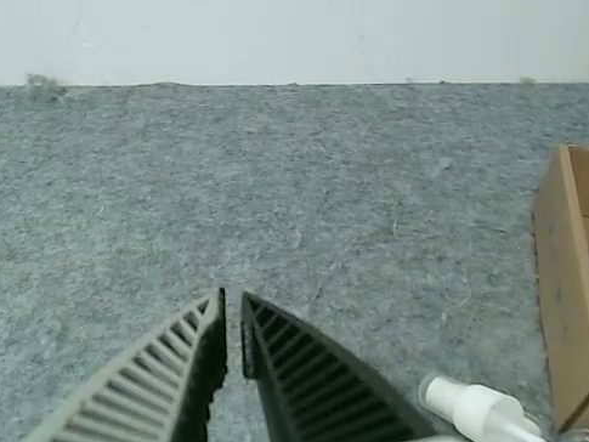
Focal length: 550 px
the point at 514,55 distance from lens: 55.5 cm
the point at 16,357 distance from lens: 33.3 cm
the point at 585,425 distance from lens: 27.8 cm
